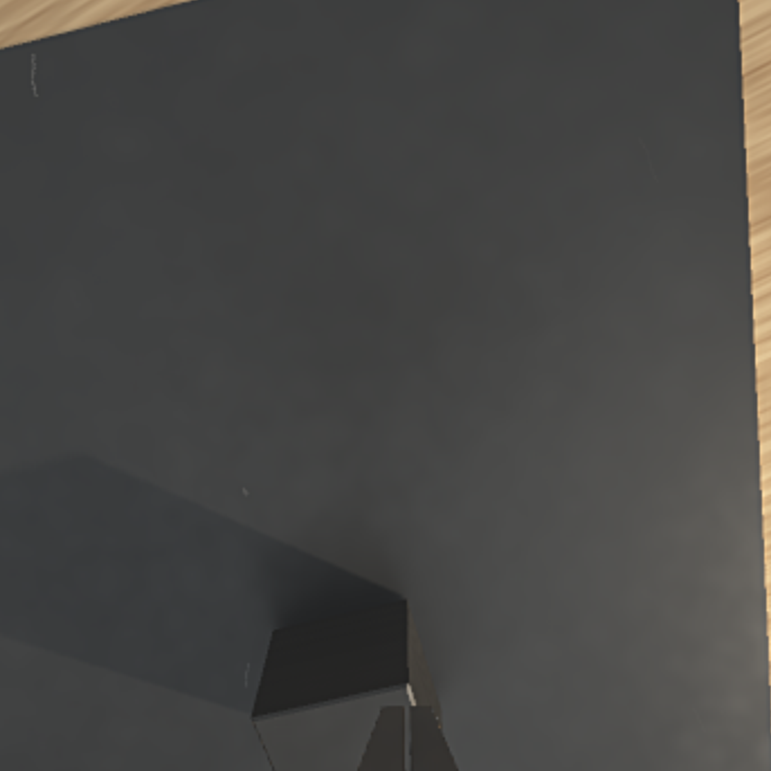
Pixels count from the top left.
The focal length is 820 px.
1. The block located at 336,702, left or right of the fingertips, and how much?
0.016 meters left
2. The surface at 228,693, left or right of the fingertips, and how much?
0.052 meters left
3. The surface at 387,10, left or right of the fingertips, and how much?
0.004 meters left
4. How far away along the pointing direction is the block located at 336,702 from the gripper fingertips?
approx. 0.021 meters
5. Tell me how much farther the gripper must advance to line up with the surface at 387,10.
approx. 0.062 meters
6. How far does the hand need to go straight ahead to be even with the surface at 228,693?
approx. 0.060 meters
